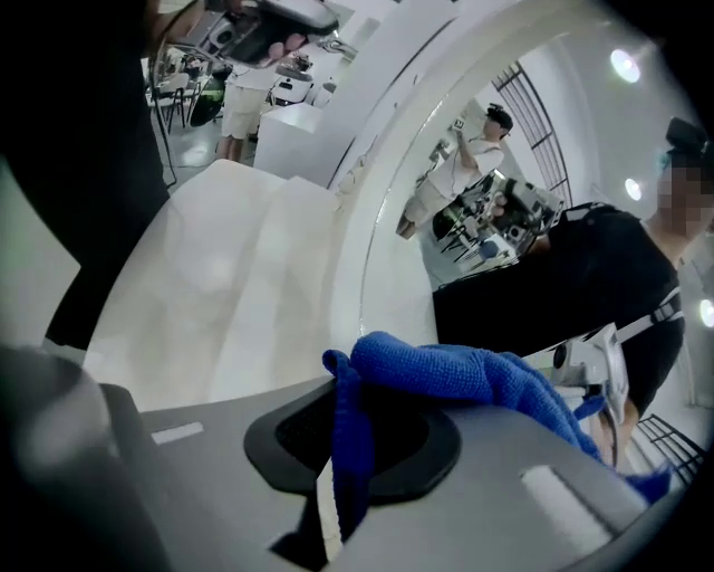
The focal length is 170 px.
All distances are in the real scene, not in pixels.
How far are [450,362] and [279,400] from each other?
0.081 m

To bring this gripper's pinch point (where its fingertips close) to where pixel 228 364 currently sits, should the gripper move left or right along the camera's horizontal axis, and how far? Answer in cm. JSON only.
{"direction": "left", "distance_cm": 14.5}

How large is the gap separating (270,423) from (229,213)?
46.3cm

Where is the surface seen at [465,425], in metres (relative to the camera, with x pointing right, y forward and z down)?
(0.041, 0.047, 0.051)

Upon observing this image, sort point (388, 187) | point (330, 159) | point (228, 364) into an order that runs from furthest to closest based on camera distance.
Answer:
point (330, 159) > point (388, 187) > point (228, 364)

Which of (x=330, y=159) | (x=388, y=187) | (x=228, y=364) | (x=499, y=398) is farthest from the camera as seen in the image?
(x=330, y=159)

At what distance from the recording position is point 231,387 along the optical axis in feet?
0.510

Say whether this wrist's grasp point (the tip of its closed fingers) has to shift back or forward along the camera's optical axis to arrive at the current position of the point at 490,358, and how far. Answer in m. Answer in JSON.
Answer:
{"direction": "back", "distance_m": 0.042}

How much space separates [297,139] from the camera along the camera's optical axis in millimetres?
856

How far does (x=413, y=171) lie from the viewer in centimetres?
20.2

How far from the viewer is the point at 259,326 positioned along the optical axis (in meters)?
0.203

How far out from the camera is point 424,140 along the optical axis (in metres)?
0.177

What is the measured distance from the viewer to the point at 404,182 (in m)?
0.207

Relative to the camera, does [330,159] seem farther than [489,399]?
Yes

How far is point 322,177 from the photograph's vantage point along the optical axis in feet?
3.539

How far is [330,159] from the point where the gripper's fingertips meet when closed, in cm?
129.5

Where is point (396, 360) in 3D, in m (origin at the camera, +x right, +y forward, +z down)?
(0.018, 0.071, 0.031)

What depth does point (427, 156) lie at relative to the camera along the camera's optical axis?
0.626ft

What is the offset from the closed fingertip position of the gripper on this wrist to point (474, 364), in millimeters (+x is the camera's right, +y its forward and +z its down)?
(61, -43, -19)

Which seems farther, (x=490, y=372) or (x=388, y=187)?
(x=388, y=187)

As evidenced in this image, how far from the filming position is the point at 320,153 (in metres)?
0.945

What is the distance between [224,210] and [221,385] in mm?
394

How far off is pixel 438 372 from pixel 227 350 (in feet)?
0.727

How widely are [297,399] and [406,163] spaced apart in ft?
0.907

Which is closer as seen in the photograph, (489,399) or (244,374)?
(489,399)

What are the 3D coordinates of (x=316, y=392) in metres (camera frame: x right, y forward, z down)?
(-0.021, 0.079, 0.054)
